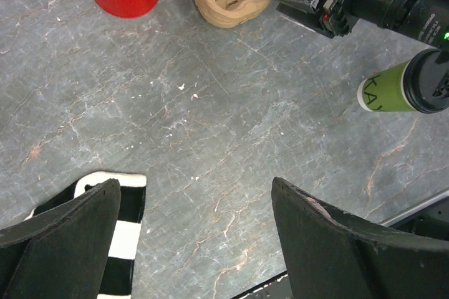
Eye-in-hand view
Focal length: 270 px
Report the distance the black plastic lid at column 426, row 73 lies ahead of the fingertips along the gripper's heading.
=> 23.2 centimetres
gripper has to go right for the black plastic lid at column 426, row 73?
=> yes
